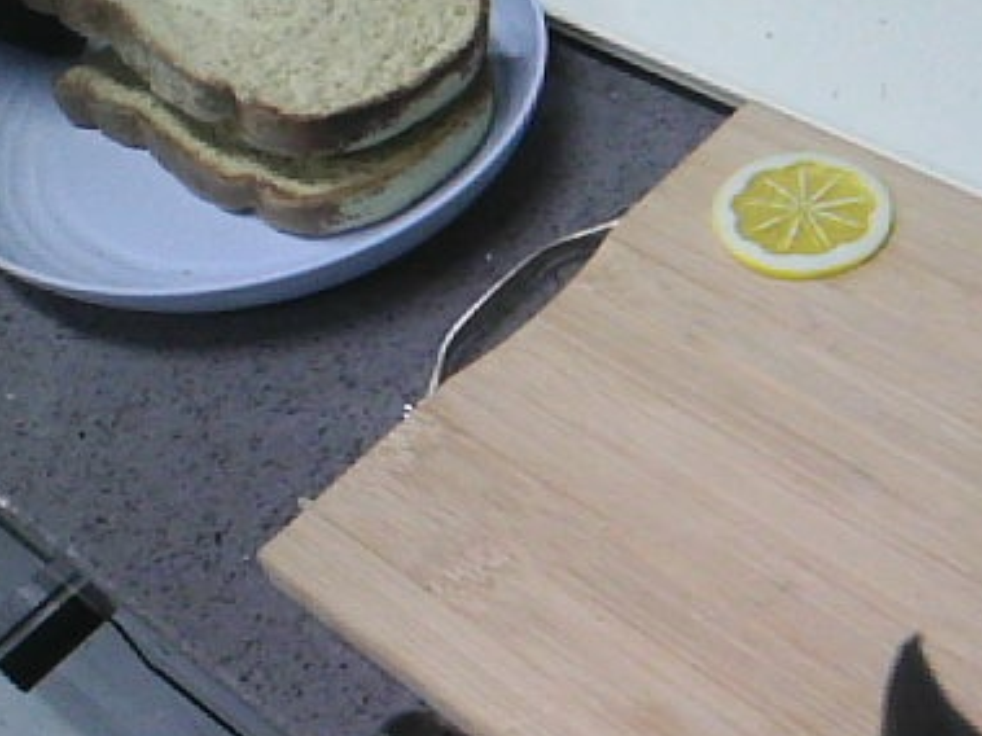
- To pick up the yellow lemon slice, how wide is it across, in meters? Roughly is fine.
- 0.06 m
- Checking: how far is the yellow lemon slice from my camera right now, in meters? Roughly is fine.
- 0.42 m
